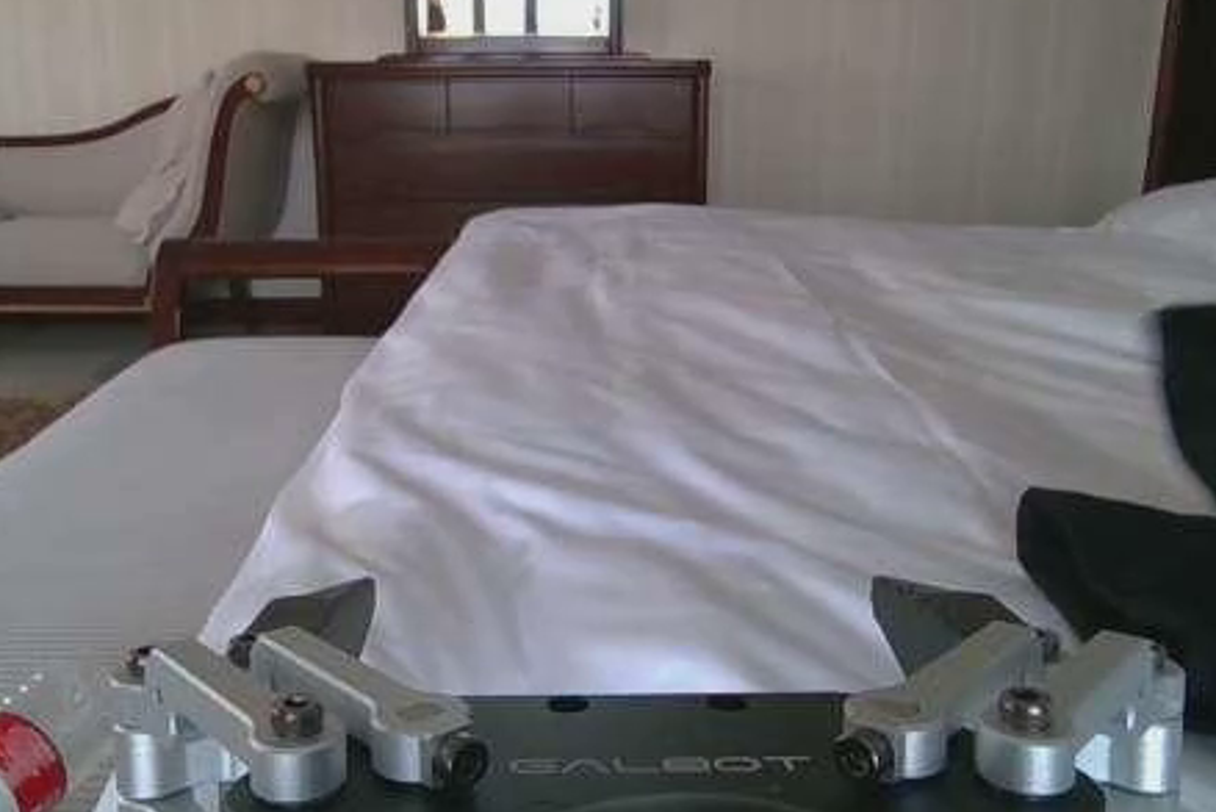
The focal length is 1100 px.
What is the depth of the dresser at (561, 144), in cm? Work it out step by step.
Physical size ≈ 114.1 cm
Opposite edges: (315, 150), (706, 141)
Size in the image = √((706 − 315)² + (150 − 141)²) = 391 px
Distance from the camera = focal length × physical size ÷ size in the image = 1100 × 114.1 ÷ 391 = 321.0 cm
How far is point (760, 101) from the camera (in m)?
3.635
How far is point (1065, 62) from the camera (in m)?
3.618
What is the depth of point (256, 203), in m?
3.173
